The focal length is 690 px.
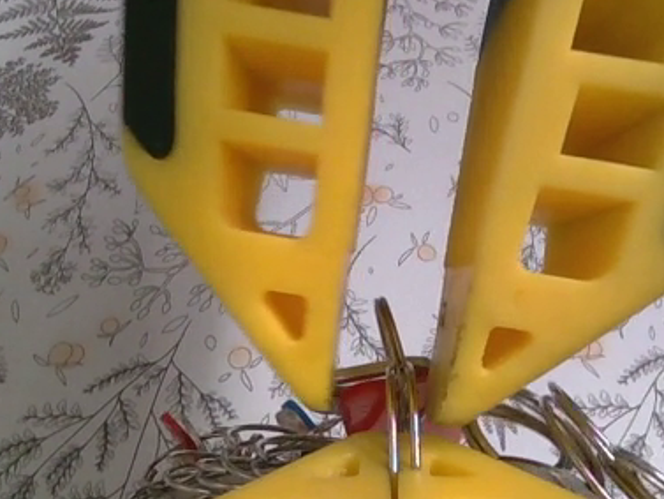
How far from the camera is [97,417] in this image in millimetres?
260

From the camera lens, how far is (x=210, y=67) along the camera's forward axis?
0.072 metres

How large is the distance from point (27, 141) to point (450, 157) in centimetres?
20.7

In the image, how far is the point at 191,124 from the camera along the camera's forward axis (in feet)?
0.242

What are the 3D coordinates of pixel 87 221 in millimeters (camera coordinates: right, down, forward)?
(-109, -13, 313)

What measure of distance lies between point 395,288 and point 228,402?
3.19 inches

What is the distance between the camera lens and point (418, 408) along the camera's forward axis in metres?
0.094

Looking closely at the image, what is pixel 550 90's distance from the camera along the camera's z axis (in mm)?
68

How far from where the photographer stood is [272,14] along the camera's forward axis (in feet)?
0.227

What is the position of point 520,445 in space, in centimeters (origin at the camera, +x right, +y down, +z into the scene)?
(6.8, 7.0, 24.7)

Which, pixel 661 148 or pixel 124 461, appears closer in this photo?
pixel 661 148

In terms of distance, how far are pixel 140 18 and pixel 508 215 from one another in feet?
0.143

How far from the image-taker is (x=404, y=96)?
0.355 m

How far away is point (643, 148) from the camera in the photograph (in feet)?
0.239

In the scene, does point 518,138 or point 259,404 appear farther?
point 259,404

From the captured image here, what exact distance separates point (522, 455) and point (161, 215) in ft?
0.668

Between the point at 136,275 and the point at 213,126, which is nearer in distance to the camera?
the point at 213,126
